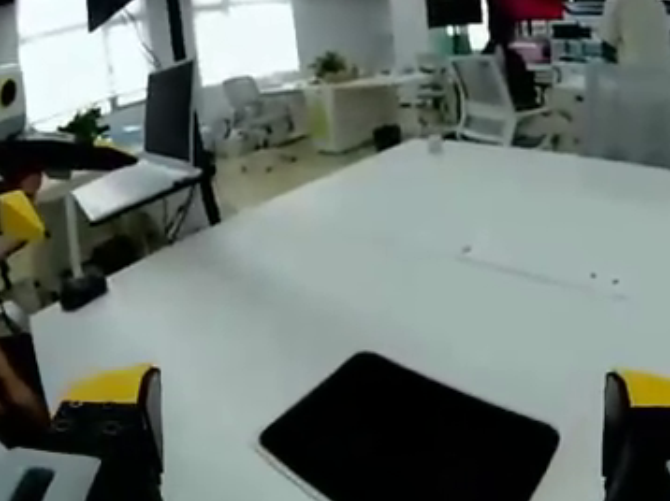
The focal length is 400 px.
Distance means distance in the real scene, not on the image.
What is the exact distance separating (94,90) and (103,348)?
4540mm

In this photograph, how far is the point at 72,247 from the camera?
5.581ft

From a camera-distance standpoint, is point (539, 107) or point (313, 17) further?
point (313, 17)

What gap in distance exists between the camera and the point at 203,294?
0.579m

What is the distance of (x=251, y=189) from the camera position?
3408mm

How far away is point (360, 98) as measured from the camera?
3963 mm

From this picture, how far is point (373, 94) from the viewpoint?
405.1cm

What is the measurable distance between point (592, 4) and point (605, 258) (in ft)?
22.851

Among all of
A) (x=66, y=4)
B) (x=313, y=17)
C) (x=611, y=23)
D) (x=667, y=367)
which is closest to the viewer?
(x=667, y=367)

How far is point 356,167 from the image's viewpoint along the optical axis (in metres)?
1.048

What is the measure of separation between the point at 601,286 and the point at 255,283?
0.494 m

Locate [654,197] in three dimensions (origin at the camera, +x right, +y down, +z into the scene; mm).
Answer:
(657, -89, 619)

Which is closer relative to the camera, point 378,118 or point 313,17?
point 378,118

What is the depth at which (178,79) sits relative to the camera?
0.788 meters

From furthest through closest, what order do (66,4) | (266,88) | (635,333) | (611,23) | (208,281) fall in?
(266,88)
(66,4)
(611,23)
(208,281)
(635,333)

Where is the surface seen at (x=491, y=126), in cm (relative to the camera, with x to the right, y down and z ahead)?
(89.7, -70.3, 206.8)

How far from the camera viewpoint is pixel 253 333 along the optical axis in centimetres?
48.3

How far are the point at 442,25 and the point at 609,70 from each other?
10.379 ft

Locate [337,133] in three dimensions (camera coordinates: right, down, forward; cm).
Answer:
(2.3, -119.6, 393.9)

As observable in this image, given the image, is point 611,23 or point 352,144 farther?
point 352,144

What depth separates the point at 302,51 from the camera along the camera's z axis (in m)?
5.366

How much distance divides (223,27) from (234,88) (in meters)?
1.327

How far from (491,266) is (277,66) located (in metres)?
5.487
